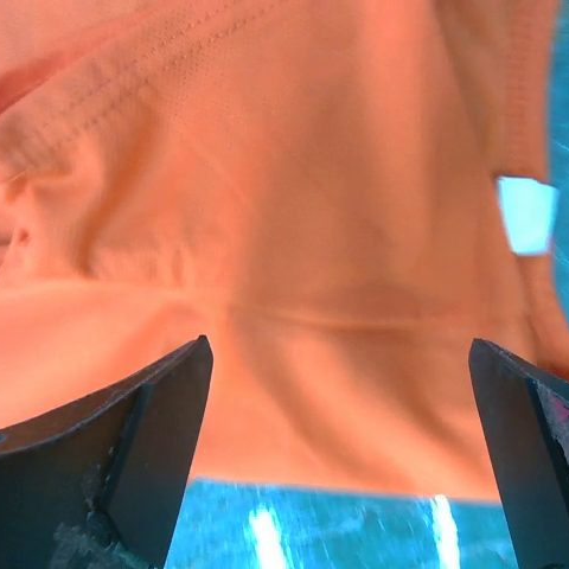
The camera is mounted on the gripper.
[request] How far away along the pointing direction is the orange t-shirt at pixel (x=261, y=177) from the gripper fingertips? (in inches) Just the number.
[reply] 2.2
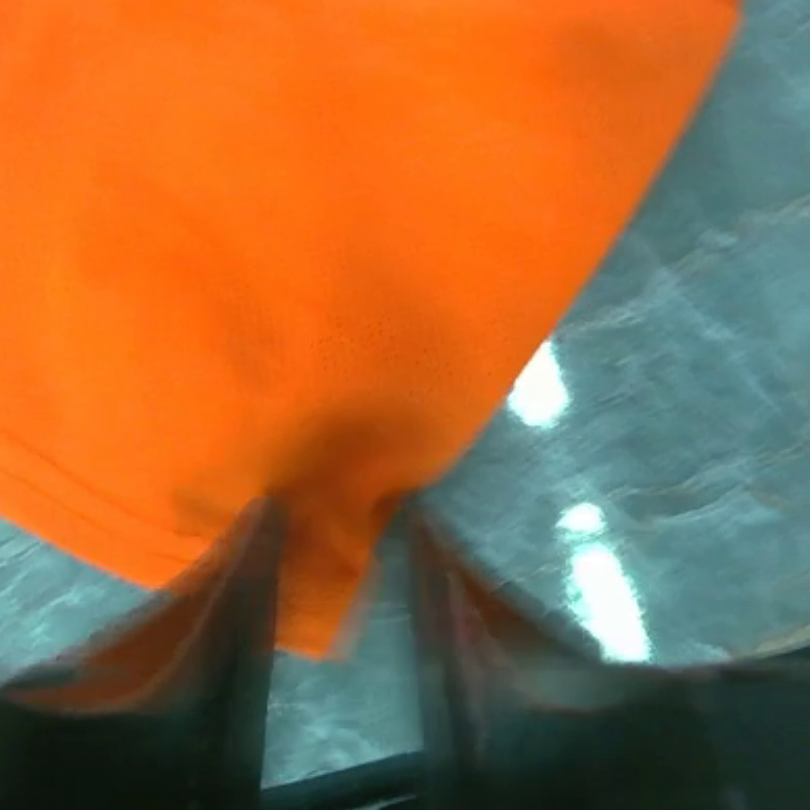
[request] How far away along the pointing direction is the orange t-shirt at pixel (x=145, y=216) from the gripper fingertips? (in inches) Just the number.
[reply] 1.4
